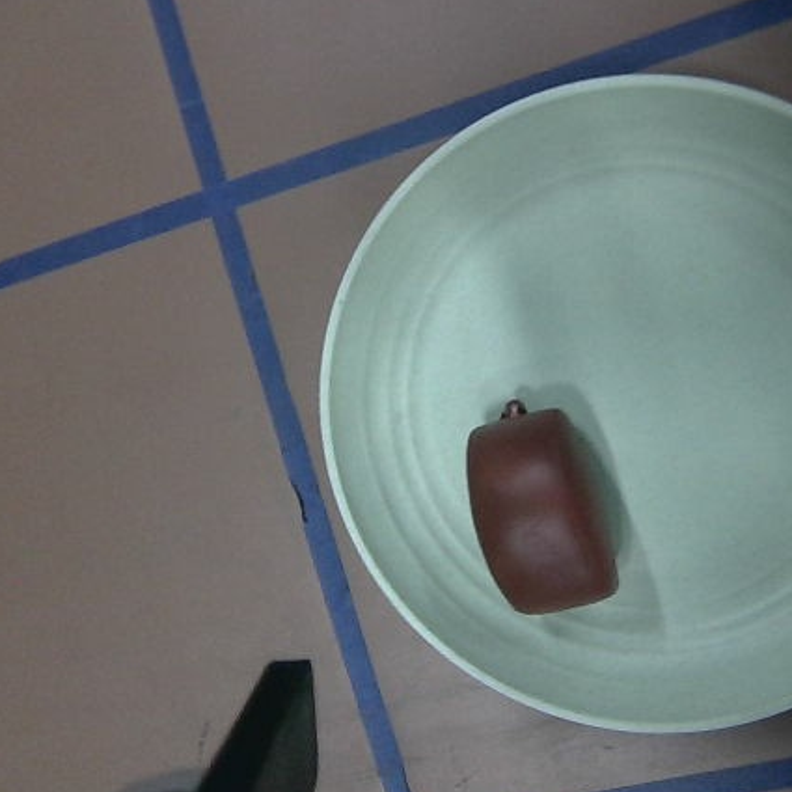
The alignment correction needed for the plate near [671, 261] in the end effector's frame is four centimetres to the right and eight centimetres up.
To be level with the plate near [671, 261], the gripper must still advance thirteen centimetres.
